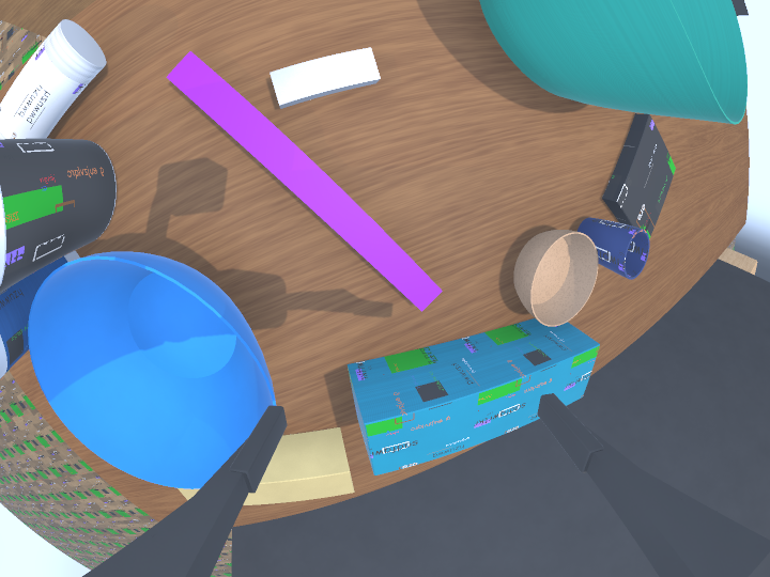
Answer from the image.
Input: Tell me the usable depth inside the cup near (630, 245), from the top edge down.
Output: around 5.6 centimeters
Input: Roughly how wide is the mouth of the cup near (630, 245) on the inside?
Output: around 4.1 centimeters
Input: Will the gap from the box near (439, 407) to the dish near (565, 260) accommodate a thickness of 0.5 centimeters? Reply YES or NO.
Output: YES
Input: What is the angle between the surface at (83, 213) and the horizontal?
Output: around 90°
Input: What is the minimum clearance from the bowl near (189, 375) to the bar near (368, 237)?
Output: around 6.8 centimeters
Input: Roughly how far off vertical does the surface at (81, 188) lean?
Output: around 0°
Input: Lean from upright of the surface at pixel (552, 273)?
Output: around 90°
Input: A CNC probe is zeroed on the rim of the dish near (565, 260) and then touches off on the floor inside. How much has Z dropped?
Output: around 3.0 centimeters
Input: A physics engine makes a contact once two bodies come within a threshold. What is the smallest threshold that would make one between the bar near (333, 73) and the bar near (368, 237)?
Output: around 1.0 centimeters
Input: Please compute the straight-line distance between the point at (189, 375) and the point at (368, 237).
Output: around 17.4 centimeters
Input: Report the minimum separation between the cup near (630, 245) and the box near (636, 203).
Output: around 2.1 centimeters
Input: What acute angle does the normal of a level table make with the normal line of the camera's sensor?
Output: around 27°
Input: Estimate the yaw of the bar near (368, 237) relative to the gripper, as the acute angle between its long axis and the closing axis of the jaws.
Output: around 48°
